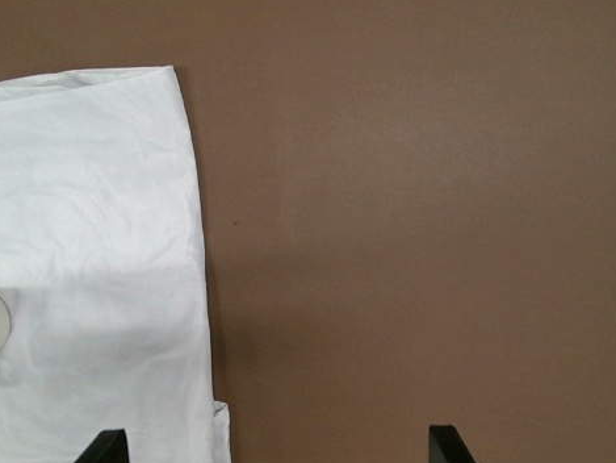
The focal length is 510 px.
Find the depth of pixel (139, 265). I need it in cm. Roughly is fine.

62

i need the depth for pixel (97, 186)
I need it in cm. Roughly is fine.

61

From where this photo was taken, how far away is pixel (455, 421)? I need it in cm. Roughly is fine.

61

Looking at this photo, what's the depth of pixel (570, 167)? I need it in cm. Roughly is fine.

58

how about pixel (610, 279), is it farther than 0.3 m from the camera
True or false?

True.

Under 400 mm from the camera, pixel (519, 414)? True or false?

False.

